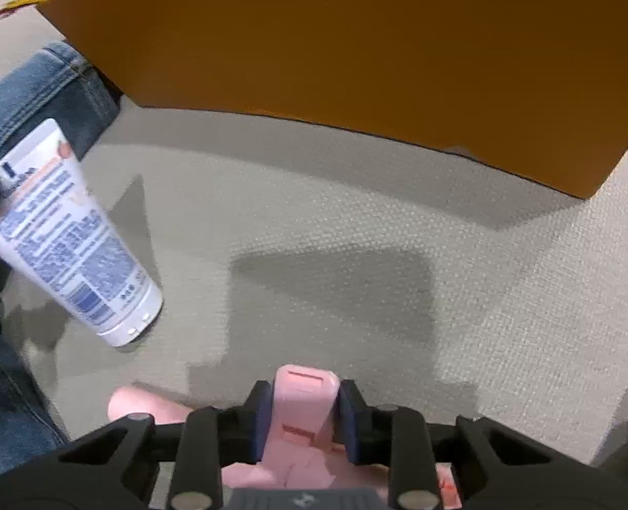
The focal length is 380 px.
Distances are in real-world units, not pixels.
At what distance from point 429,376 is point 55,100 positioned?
0.283 meters

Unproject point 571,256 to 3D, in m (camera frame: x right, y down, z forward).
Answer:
(0.109, -0.003, 0.139)

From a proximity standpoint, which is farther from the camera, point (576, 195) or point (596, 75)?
point (576, 195)

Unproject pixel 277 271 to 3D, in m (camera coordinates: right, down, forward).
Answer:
(-0.016, 0.007, 0.175)

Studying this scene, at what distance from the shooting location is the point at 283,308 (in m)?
0.168

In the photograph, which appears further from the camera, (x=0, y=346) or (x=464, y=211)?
(x=0, y=346)

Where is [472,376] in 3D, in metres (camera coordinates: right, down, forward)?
(0.062, 0.046, 0.137)

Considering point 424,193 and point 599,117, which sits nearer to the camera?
point 599,117

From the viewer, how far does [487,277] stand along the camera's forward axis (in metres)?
0.147

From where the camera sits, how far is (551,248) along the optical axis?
14.3 cm

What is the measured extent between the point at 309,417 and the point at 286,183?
11.2cm

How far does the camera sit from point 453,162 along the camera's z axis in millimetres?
167

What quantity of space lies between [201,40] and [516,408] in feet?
0.682

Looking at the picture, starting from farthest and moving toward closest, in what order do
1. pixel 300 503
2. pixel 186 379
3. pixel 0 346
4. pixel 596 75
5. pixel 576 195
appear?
pixel 0 346, pixel 186 379, pixel 576 195, pixel 596 75, pixel 300 503

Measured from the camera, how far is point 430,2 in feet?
0.312

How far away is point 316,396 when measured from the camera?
0.399ft

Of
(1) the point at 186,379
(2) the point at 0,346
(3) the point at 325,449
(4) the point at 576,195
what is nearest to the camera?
(3) the point at 325,449

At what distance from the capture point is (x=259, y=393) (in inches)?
4.22

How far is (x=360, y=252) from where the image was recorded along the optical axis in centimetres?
16.7

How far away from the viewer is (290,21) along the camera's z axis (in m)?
0.128

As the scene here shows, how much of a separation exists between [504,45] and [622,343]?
4.90 inches

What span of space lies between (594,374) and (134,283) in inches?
8.10

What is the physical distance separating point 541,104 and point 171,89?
0.199m
